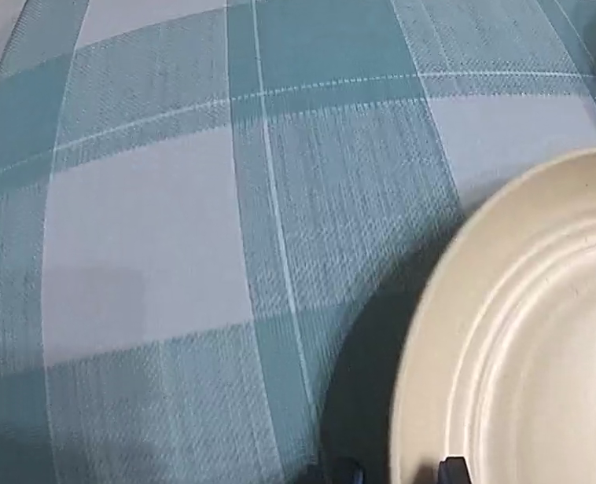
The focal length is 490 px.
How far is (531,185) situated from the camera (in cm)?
12.8

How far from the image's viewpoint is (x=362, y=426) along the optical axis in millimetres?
128

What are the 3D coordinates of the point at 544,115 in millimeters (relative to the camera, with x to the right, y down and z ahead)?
(94, -55, 170)

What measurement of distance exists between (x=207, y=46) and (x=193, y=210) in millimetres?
81

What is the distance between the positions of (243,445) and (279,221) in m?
0.070

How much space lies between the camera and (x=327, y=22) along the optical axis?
0.197m

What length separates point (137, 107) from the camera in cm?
18.4

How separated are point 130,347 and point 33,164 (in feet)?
0.314

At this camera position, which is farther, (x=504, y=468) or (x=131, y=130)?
(x=131, y=130)

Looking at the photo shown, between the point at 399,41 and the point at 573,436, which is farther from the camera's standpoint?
the point at 399,41

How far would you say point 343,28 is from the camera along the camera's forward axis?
0.638 ft

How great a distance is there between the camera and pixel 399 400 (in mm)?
111

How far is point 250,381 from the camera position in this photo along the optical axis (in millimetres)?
136

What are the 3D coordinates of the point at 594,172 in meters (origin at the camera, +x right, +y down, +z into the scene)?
(0.091, -0.026, 0.132)

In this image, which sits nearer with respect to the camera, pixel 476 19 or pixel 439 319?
pixel 439 319

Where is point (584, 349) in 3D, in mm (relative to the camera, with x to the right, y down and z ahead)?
(86, 30, 125)

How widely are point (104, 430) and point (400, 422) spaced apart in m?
0.091

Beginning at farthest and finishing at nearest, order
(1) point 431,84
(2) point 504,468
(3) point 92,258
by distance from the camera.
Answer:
(1) point 431,84 > (3) point 92,258 > (2) point 504,468

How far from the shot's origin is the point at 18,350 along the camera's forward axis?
0.147m

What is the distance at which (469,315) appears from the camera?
0.411ft

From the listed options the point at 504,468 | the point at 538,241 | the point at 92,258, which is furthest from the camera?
the point at 92,258

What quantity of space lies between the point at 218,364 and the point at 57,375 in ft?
0.189

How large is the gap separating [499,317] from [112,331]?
0.392ft
